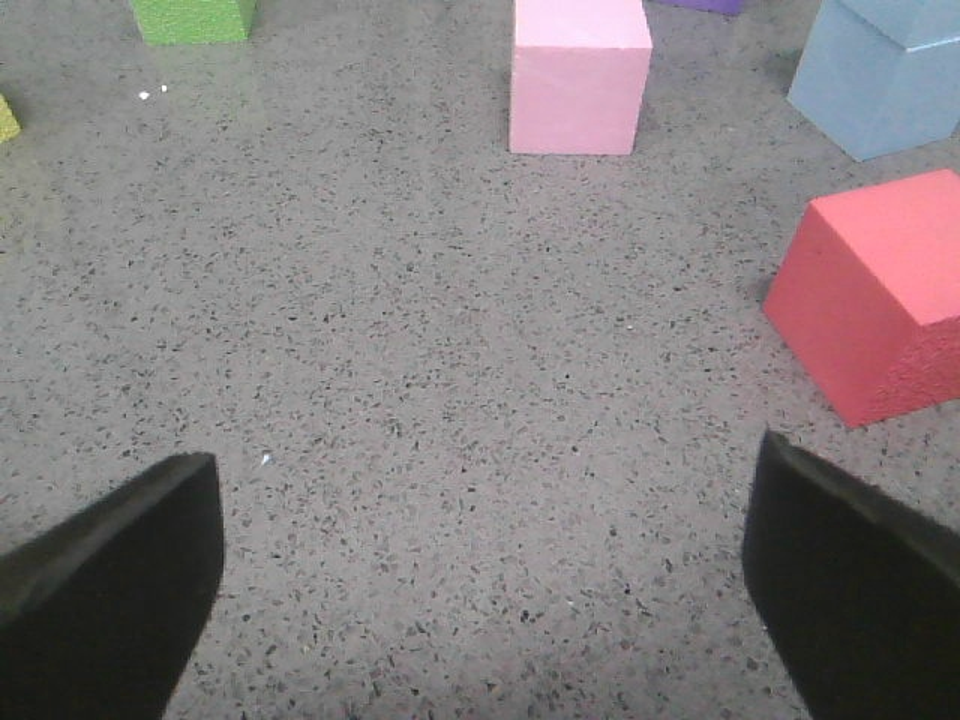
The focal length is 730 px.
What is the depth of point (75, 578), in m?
0.07
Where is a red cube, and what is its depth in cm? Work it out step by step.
Location: (864, 293)
Endpoints: (861, 189), (861, 423)
Apparent span = 423 - 189 = 234 px
Physical span ≈ 8.4 cm
Distance = focal length * physical span / apparent span = 730 * 8.4 / 234 = 26.2 cm
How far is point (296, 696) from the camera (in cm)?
21.5
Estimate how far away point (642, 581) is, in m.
0.24
